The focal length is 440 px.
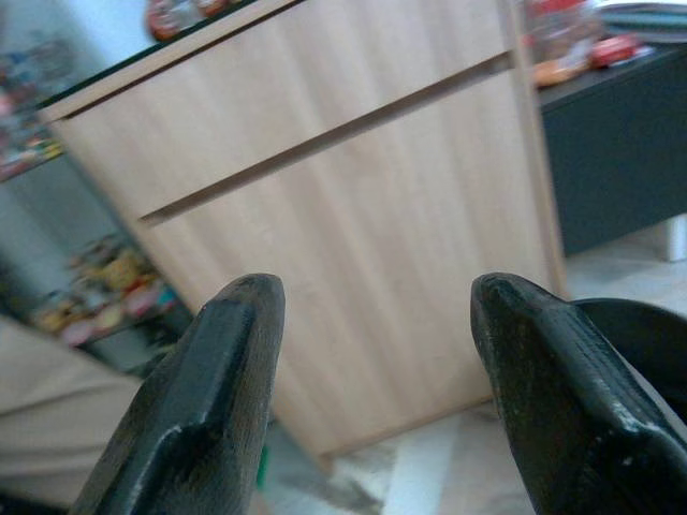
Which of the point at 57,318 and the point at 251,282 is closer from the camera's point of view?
the point at 251,282

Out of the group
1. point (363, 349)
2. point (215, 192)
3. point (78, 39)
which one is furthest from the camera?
point (78, 39)

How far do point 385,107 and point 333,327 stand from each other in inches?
14.09

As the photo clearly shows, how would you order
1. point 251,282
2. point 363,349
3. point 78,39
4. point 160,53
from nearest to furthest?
point 251,282, point 160,53, point 363,349, point 78,39

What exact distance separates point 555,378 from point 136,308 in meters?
1.030

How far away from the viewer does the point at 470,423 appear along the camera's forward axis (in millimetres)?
909

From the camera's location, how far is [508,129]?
57.5 cm

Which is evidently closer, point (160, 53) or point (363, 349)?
point (160, 53)

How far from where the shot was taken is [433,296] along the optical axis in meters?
0.708

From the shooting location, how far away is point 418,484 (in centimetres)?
84.8

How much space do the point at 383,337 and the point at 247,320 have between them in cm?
68.9

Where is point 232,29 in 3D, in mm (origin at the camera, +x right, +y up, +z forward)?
(-126, 247, 479)

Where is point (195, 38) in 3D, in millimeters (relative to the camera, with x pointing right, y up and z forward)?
(-166, 237, 480)

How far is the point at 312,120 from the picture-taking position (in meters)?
0.543

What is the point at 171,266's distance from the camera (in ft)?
2.038

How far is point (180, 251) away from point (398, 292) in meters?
0.333

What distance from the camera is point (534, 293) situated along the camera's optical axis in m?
0.081

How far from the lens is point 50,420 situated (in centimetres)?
43.7

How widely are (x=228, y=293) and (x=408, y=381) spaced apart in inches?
30.53

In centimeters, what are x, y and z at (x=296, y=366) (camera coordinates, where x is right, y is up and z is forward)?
(-8.6, -19.7, 75.4)

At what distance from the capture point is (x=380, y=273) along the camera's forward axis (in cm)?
67.1

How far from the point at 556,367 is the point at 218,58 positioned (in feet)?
1.708

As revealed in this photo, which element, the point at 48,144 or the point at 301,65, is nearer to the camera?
the point at 301,65
